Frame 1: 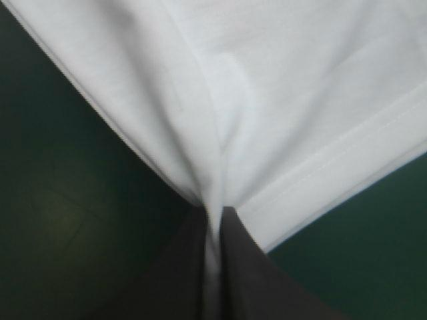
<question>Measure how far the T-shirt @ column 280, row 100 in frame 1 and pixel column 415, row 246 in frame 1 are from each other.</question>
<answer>8.9 centimeters</answer>
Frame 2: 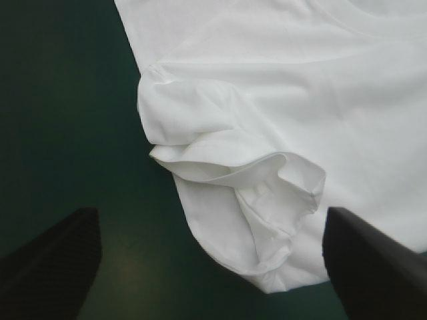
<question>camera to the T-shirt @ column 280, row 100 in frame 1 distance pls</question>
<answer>14.5 centimeters</answer>
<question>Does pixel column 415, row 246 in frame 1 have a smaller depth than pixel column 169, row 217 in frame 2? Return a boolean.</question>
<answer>true</answer>
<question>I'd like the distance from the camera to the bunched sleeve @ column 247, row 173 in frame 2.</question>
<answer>26.9 centimeters</answer>
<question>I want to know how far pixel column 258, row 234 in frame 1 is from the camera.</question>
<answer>14.4 centimeters</answer>
